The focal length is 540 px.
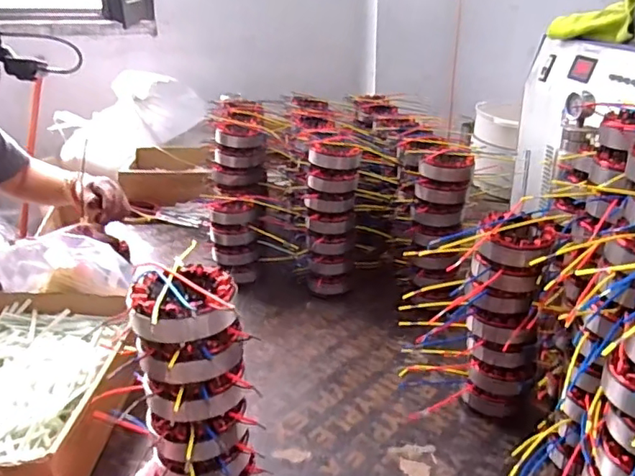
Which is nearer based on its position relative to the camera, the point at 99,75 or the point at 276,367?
the point at 276,367

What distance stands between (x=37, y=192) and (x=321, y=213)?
0.64 meters

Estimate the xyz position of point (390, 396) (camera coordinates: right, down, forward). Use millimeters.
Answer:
(99, 216, 732)

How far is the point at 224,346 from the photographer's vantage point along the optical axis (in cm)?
46.1

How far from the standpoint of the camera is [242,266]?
99.0 cm

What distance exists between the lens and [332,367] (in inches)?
31.08

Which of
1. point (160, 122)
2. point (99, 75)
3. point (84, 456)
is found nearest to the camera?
point (84, 456)

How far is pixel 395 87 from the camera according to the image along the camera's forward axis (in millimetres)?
1567

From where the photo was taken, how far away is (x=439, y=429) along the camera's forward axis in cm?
67.1

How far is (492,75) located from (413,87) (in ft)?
0.92

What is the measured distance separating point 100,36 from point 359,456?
1.69 m

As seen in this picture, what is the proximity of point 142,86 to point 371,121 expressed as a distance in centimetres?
82.5

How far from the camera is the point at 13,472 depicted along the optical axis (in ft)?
1.74

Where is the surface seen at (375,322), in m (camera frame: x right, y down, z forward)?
(0.097, 0.140, 0.896)

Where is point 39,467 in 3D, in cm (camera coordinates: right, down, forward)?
(-26.1, 21.6, 52.9)

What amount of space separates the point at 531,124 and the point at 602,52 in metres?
0.21

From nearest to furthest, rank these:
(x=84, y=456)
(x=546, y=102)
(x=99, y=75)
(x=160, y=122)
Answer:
(x=84, y=456), (x=546, y=102), (x=160, y=122), (x=99, y=75)

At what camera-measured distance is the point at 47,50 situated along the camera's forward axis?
1.86m

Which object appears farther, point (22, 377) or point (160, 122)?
point (160, 122)

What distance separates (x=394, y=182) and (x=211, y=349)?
22.63 inches

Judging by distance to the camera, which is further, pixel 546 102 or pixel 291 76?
pixel 291 76

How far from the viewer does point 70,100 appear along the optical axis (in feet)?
6.25

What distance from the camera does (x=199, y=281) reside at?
0.50 metres
